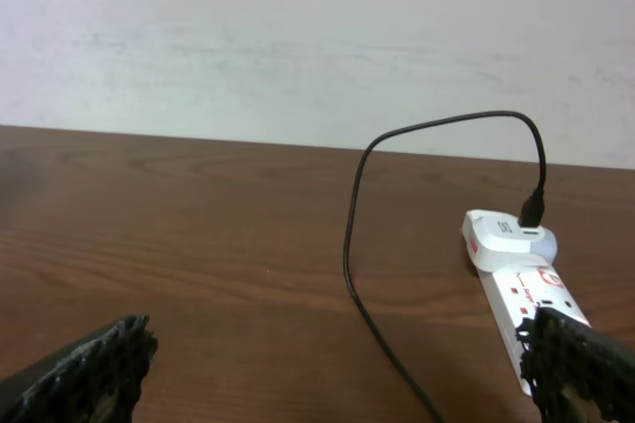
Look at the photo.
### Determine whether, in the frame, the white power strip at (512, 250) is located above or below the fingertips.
Above.

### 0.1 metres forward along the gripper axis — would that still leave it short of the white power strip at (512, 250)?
Yes.

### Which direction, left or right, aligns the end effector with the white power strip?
right

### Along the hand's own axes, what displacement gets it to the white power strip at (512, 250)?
Right: 0.152 metres, then down: 0.093 metres, then forward: 0.205 metres.

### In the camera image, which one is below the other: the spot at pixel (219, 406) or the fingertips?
The spot at pixel (219, 406).

